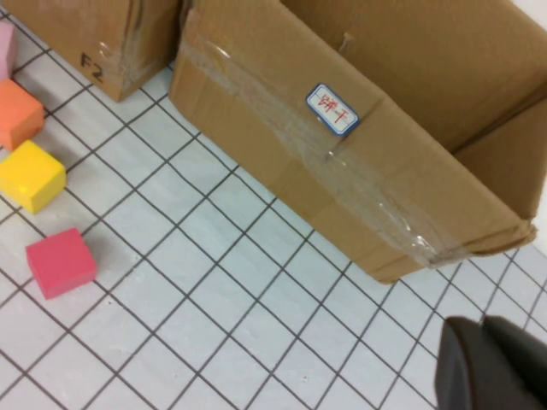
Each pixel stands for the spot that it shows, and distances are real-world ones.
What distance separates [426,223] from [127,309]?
0.23 m

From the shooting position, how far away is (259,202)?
0.48 meters

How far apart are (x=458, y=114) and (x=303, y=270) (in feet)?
0.67

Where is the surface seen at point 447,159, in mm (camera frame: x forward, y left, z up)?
(324, -110, 36)

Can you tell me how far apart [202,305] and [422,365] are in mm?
213

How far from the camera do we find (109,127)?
450 mm

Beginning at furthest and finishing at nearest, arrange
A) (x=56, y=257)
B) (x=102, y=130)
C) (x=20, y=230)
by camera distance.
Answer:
(x=102, y=130) > (x=20, y=230) > (x=56, y=257)

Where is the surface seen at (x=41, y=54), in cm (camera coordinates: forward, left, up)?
(45.2, 19.8, 14.1)

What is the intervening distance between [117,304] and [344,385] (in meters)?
0.20

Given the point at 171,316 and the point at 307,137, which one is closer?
the point at 307,137

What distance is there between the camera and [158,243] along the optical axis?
1.404ft

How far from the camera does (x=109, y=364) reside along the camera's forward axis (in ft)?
1.25

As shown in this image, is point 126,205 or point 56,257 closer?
point 56,257

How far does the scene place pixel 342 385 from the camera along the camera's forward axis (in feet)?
1.46

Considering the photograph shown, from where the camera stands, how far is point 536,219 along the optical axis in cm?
56.5

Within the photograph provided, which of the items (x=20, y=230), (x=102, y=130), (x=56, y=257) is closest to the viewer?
(x=56, y=257)

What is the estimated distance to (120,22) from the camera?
0.37 meters

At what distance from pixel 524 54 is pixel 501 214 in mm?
162

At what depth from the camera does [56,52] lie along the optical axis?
1.482 ft

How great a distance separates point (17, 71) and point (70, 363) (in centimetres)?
24.6

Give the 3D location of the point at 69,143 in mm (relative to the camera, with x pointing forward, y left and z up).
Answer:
(432, 167, 61)

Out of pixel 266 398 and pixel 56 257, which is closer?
pixel 56 257

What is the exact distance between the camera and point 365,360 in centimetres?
46.0
